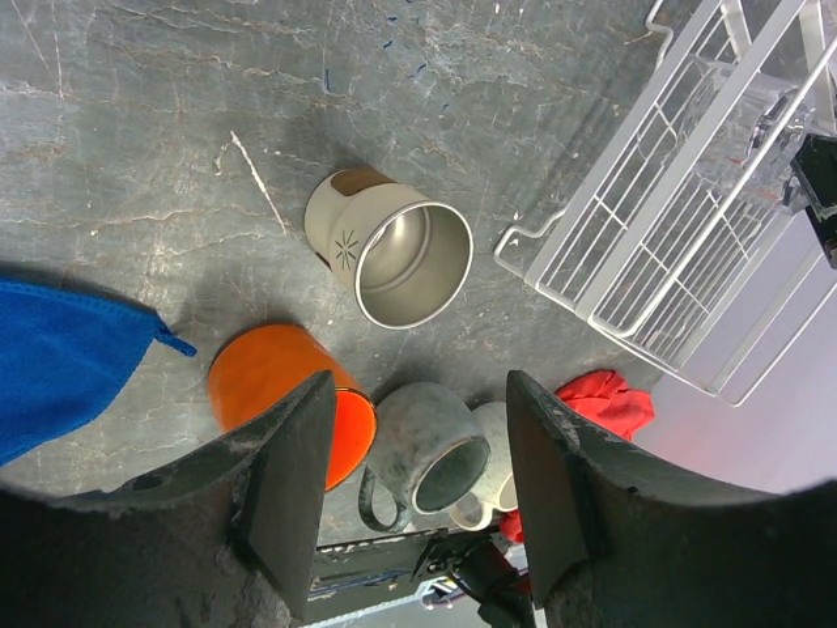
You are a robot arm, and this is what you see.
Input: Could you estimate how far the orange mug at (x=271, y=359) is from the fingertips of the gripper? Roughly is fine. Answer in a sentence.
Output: The orange mug at (x=271, y=359) is 0.18m away.
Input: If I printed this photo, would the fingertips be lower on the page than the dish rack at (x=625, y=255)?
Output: Yes.
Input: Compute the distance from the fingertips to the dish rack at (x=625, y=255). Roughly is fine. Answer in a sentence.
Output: I estimate 0.26m.
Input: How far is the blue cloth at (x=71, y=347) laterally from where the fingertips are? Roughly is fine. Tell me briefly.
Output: 0.19m to the left, approximately.
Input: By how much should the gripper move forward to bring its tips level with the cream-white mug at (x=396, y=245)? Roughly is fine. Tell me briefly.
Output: 0.17m ahead.
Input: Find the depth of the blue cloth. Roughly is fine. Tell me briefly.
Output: Roughly 0.27m.
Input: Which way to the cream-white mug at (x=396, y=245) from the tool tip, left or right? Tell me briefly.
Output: Should be left.
